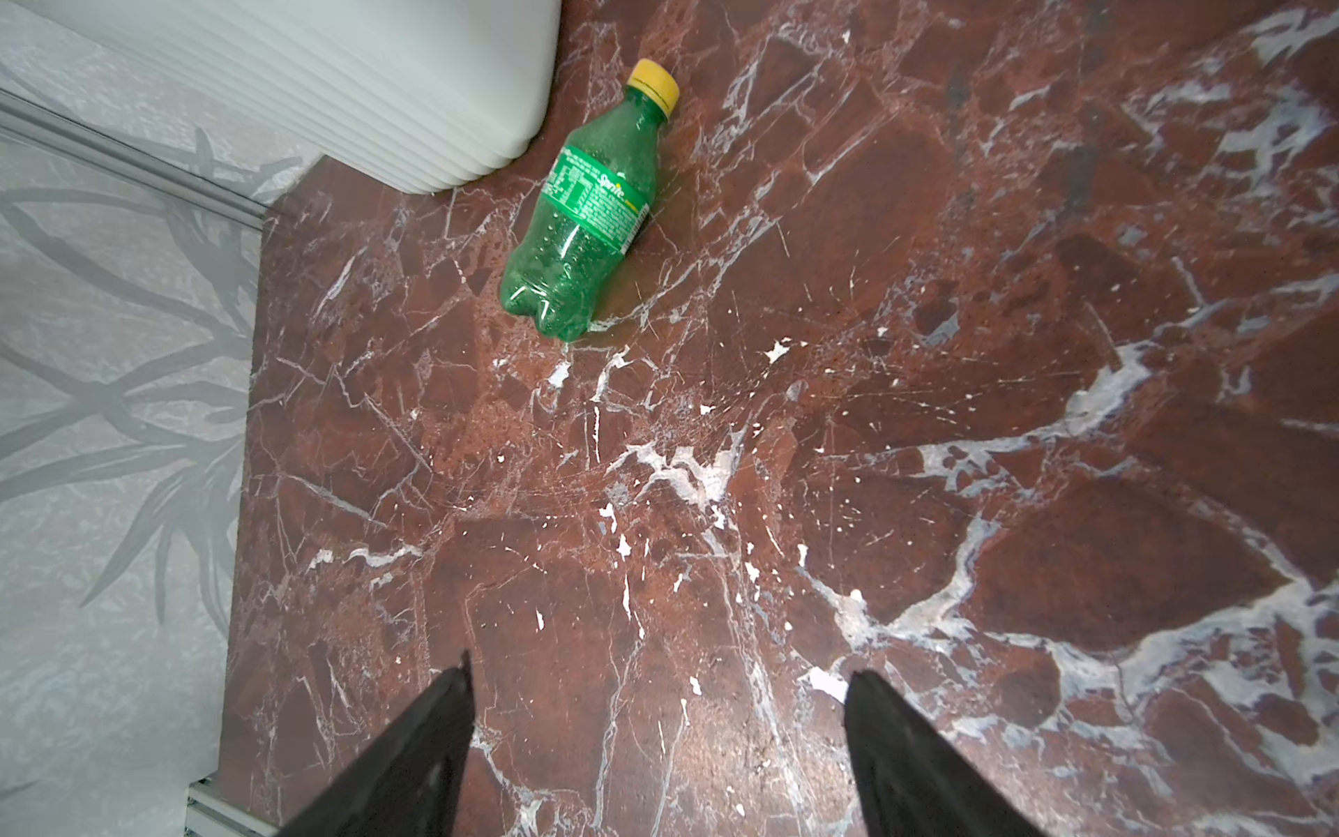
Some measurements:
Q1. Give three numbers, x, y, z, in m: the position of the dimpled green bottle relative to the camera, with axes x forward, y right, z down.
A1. [0.270, -0.032, -0.121]

